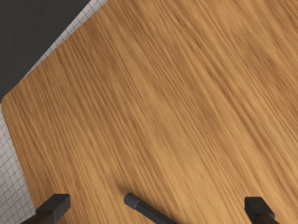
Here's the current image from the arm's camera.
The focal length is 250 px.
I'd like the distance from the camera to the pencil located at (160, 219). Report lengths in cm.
It's 17.2 cm away.
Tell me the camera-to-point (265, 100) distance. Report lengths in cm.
About 15.0 cm from the camera.
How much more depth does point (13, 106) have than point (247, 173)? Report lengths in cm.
11.0 cm behind.
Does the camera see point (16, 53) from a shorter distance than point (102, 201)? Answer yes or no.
no
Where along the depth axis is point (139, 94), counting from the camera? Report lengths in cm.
Depth: 19.4 cm.
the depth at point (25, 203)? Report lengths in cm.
Somewhere near 25.1 cm.
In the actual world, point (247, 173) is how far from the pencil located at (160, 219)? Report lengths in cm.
Estimated: 6.7 cm.
